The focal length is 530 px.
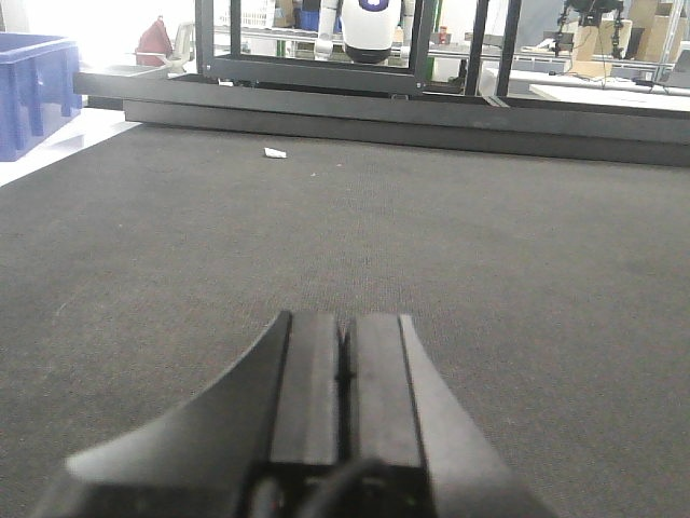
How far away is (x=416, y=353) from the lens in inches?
4.03

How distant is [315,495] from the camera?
0.073 m

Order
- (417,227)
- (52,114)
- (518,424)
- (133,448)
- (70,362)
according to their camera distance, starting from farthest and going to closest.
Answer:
1. (52,114)
2. (417,227)
3. (70,362)
4. (518,424)
5. (133,448)

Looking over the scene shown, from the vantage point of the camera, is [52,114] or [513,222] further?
[52,114]

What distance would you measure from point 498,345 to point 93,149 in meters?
0.662

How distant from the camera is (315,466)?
73 mm

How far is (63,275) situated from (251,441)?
0.420 m

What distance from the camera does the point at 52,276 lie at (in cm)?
43.3

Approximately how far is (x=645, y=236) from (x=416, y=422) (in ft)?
2.077

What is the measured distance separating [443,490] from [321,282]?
1.277ft

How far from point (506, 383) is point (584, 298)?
16.4 cm

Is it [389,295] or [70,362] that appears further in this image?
[389,295]

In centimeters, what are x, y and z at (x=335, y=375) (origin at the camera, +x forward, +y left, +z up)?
(9.2, -0.1, -2.4)

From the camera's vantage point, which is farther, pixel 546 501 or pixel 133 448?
pixel 546 501

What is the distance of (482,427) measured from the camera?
307mm

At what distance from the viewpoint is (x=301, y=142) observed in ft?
2.986

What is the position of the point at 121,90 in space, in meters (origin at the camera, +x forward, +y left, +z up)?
(0.941, 0.369, 0.253)

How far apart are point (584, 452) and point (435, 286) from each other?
19.0cm

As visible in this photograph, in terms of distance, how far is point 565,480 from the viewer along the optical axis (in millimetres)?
276

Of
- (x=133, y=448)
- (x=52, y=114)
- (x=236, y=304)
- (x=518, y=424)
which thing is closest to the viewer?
(x=133, y=448)

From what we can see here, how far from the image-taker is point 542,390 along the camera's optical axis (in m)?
0.343

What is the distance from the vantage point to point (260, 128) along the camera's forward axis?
0.947 m

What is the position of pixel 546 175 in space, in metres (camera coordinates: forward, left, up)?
(0.828, -0.328, 0.092)
